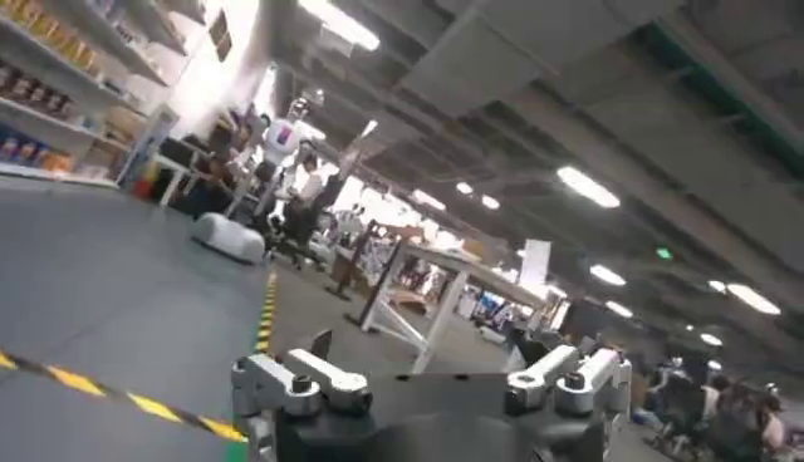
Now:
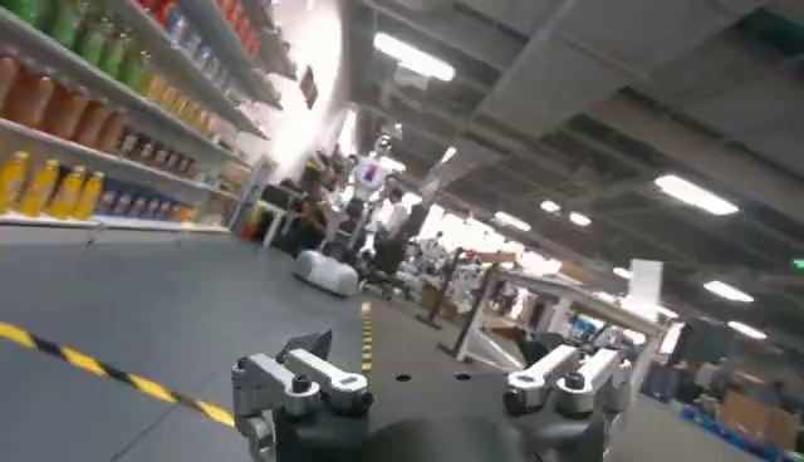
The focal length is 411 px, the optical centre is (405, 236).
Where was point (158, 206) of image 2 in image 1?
[18, 148]
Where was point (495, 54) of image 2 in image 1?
[421, 29]
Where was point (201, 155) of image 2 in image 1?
[80, 93]
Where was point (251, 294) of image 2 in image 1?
[137, 255]
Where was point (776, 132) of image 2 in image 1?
[655, 138]
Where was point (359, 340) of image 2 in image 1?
[261, 308]
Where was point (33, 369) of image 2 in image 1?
out of view
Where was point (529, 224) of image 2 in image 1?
[444, 203]
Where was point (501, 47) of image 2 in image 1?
[426, 22]
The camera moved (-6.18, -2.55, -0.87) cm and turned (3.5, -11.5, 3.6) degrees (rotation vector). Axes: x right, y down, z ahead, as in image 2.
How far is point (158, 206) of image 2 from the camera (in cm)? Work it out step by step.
In image 1: (18, 148)
Lens distortion: small
Corrected for the turn = (18, 148) rotated by (-3.5, 11.5, -3.6) degrees = (150, 203)
Disparity in x = 150 - 158 = -8 px, too small to triangulate
Estimated depth ≈ 294.0 cm
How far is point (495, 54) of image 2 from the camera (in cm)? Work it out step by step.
In image 1: (421, 29)
Lens distortion: small
Corrected for the turn = (421, 29) rotated by (-3.5, 11.5, -3.6) degrees = (491, 52)
Disparity in x = 491 - 495 = -4 px, too small to triangulate
Estimated depth ≈ 520.6 cm
